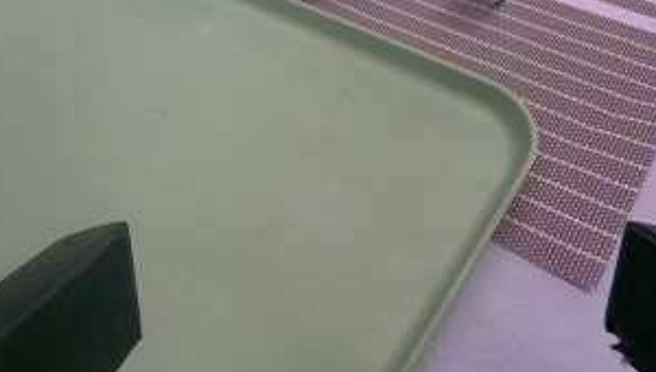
How much distance separates the camera from the green tray near (193, 167)?

8.8 in.

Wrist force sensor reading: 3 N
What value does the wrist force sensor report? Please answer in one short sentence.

The wrist force sensor reports 3 N.

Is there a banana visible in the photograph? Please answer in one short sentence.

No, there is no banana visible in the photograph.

Point (434, 351) — depth?

6.9 in.

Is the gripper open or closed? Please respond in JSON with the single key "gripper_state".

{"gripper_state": "open"}

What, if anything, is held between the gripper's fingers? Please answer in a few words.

Nothing is held.

Measure the straight-line distance from point (278, 294) to the green tray near (193, 167).

3.0 in.

